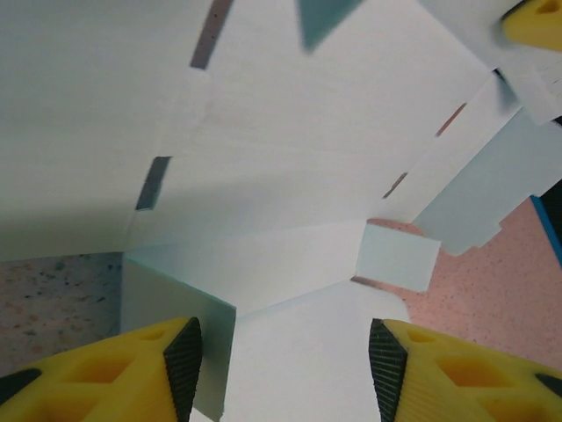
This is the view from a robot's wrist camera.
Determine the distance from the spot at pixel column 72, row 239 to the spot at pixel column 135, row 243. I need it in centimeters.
2.0 cm

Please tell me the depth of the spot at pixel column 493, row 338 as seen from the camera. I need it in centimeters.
31.4 cm

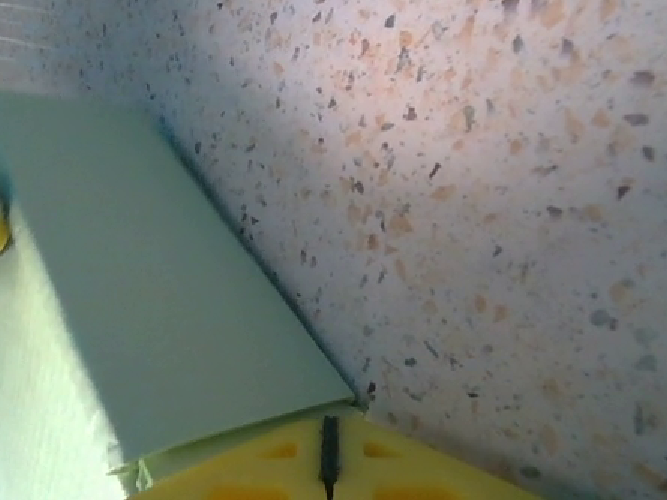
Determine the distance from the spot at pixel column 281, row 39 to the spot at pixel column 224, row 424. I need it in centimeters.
7.3 cm

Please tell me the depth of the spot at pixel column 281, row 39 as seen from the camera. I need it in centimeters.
11.5 cm

